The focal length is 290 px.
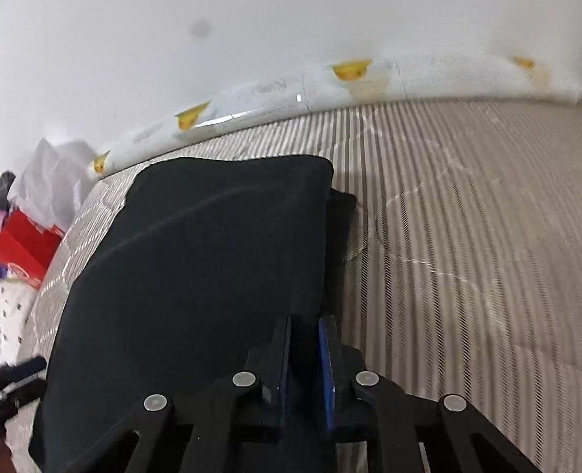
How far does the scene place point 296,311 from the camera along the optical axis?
14.4cm

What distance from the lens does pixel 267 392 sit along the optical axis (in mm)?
74

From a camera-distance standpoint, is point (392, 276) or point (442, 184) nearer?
point (392, 276)

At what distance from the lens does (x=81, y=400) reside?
0.147m

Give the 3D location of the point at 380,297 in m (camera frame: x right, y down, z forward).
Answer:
(0.058, 0.040, 0.180)

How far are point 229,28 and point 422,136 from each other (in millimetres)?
301

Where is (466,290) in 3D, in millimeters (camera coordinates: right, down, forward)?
(113, 34, 159)

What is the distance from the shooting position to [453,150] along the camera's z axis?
9.32 inches

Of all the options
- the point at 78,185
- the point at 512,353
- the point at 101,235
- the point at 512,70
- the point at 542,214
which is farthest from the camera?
the point at 78,185

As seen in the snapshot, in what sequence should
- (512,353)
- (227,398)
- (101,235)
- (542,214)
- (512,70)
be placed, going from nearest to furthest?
(227,398) < (512,353) < (542,214) < (512,70) < (101,235)

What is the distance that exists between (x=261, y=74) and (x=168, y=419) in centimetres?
43.0

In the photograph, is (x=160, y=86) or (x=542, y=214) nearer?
(x=542, y=214)

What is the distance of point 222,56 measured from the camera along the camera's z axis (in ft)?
1.181

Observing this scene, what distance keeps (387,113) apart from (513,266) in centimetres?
23.1

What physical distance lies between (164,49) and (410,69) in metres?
0.362

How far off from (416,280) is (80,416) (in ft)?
0.868

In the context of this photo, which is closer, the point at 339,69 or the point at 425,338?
the point at 425,338

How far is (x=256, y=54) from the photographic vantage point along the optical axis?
35.5cm

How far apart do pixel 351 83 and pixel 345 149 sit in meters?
0.120

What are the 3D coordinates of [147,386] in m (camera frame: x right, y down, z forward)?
(-0.090, 0.092, 0.146)

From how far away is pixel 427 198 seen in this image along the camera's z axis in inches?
8.43

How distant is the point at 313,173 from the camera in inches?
8.67

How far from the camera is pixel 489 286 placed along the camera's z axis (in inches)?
6.07
